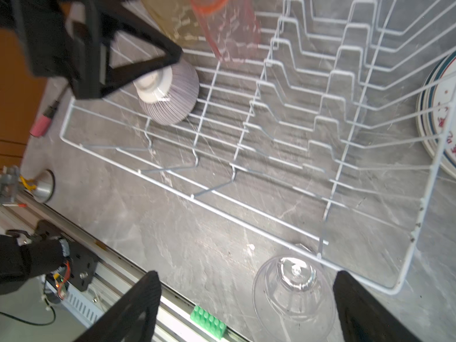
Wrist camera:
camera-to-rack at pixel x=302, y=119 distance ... 11.9 inches
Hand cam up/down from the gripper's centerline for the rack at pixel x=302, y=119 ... up
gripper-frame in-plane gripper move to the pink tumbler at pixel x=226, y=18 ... 1.0 inches to the left / 5.3 inches up
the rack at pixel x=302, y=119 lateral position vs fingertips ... 3.3 inches to the right
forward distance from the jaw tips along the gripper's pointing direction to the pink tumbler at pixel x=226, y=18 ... 9.5 inches
